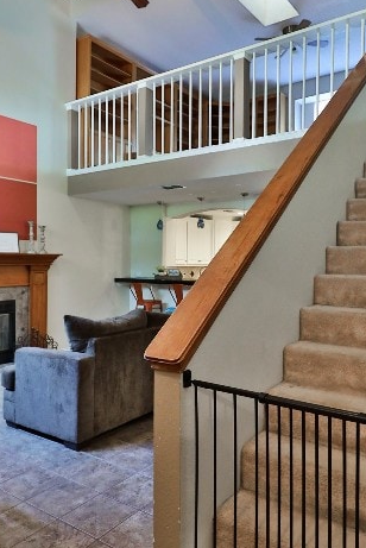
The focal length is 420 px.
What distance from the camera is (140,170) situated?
5917mm

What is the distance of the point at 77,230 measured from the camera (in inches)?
276

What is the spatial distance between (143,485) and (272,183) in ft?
6.51

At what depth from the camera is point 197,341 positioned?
1574 mm

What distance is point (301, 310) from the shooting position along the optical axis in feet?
8.11

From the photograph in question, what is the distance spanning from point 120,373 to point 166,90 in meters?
6.09

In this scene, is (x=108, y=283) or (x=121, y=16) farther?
(x=108, y=283)

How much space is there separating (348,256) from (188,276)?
5.70 m

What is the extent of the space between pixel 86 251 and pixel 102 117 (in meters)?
2.46

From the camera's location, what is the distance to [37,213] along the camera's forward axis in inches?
250

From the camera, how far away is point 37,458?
308cm

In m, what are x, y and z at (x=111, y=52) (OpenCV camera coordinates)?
(-1.20, -3.73, 7.19)

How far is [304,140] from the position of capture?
2658 mm

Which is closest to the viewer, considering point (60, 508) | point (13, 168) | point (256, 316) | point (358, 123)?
point (256, 316)

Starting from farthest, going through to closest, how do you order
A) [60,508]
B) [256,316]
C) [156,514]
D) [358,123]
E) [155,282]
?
[155,282], [358,123], [60,508], [256,316], [156,514]

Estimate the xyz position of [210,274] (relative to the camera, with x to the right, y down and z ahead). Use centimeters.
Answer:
(12, 0, 183)

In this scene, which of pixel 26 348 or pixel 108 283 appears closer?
pixel 26 348

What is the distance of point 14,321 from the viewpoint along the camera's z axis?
6.07 metres

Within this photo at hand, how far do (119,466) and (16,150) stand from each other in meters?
4.71

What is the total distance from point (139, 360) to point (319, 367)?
178 cm

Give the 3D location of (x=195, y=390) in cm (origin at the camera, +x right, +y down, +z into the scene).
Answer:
(5, 43, 156)

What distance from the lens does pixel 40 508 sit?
2446 millimetres

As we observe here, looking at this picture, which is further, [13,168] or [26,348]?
[13,168]
